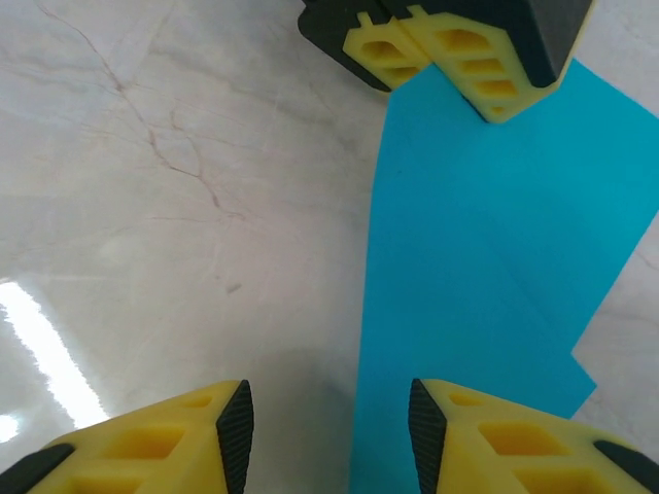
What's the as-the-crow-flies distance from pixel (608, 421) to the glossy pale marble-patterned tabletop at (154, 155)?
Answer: 169mm
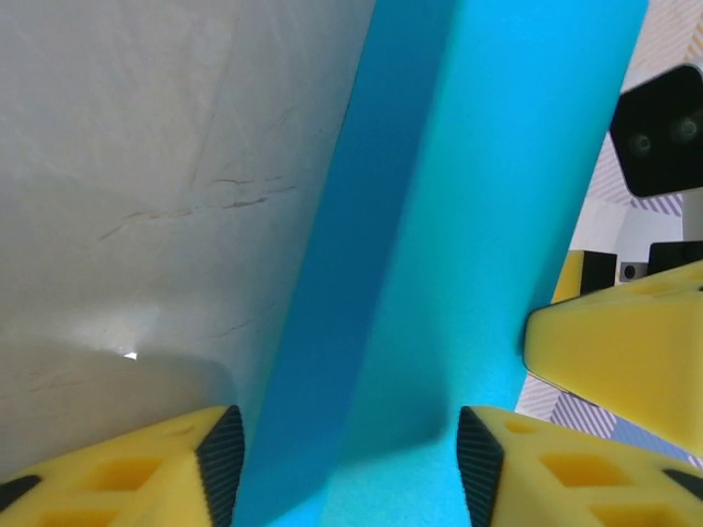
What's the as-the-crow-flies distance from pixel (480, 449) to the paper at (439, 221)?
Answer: 43mm
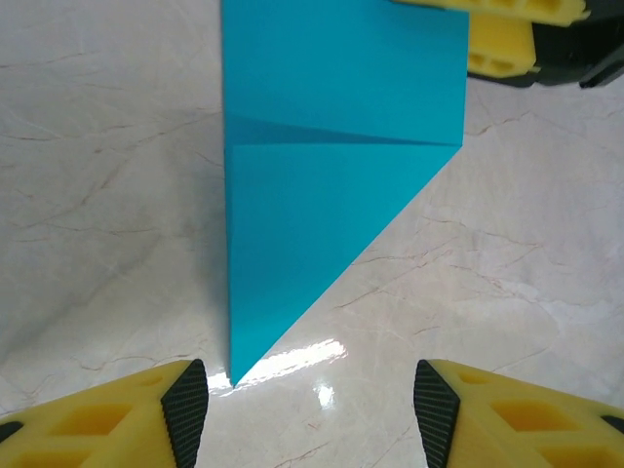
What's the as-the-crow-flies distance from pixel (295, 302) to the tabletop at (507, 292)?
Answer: 146mm
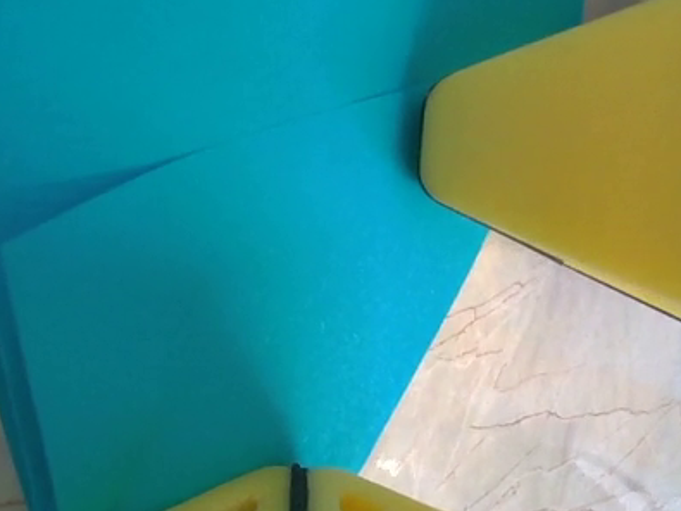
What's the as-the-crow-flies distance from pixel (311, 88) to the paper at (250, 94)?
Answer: 8mm
